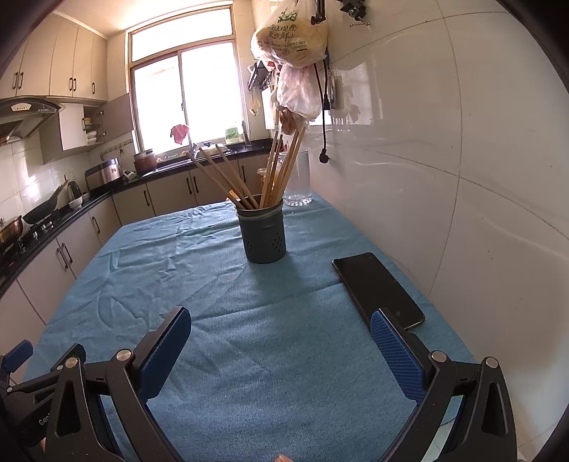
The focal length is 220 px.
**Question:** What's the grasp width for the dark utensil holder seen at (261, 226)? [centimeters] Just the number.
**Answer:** 7.1

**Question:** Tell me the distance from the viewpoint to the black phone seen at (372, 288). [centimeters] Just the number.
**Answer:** 28.0

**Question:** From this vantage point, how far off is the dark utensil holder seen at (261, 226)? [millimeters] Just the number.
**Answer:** 341

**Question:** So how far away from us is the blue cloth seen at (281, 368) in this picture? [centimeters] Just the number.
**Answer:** 20.4

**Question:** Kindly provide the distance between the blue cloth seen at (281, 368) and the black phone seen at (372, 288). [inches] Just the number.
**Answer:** 6.4

